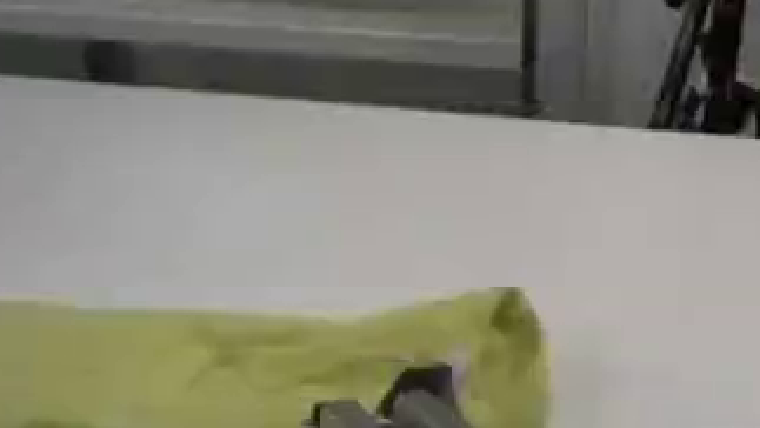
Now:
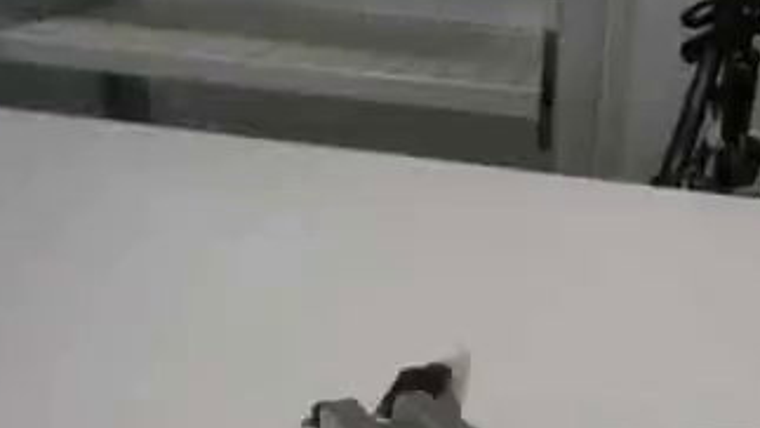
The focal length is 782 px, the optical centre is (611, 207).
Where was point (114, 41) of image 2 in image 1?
[92, 7]
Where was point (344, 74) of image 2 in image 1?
[325, 32]
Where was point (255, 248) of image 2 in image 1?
[224, 204]
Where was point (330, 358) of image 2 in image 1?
[296, 308]
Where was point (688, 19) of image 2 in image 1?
out of view
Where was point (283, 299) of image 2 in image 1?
[251, 253]
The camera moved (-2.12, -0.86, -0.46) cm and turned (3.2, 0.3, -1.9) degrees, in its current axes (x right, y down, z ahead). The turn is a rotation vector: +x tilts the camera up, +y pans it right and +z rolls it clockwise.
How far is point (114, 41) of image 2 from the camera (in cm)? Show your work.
In image 1: (92, 7)
Lens distortion: too large to triangulate
Depth ~ 118.4 cm
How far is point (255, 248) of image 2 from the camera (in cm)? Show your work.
In image 1: (224, 204)
Lens distortion: small
Corrected for the turn = (224, 204) rotated by (-3.2, -0.3, 1.9) degrees = (218, 235)
Disparity in x = 218 - 255 = -37 px
Pixels from centre = 218 - 611 = -393 px
Depth = (focal length * move right - pixels from centre * move ahead) / disparity = (782 * (-2.12) - (-393) * (-0.46)) / (-37) = (-1657.84 - 180.78) / (-37) = -1838.62 / (-37) = 49.7 cm
